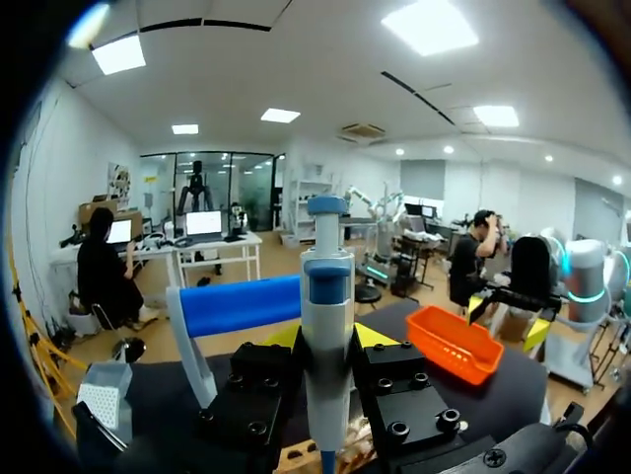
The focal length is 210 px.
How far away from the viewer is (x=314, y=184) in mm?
4891

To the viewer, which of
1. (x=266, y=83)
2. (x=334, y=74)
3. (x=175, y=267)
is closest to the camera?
(x=175, y=267)

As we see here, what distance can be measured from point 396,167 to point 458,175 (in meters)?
2.230

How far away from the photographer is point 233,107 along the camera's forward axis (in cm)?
263.6

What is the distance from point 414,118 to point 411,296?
2.805 m

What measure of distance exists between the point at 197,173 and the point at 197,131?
2.034 m

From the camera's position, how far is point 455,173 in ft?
14.756

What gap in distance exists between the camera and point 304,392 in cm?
37.2

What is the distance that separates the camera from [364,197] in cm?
284.8

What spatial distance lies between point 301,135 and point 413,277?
155.01 inches

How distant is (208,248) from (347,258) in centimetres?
168.9

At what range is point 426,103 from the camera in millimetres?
2098

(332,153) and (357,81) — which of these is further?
(332,153)

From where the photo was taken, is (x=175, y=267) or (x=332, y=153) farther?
(x=332, y=153)

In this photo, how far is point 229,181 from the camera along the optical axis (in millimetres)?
5093

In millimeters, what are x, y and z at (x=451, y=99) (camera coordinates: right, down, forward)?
(1593, -1881, 1802)

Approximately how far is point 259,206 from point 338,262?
607.8 centimetres

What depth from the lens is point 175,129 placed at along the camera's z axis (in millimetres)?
3062

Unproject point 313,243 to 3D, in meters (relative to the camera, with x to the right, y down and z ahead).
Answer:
(-0.296, -0.089, 4.902)

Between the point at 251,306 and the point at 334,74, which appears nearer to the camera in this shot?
the point at 251,306

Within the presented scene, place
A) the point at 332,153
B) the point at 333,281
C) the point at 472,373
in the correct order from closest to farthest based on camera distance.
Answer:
the point at 333,281 < the point at 472,373 < the point at 332,153

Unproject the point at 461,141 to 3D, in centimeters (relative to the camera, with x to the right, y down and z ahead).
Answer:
(259.1, -200.8, 299.4)

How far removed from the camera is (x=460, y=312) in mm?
2062
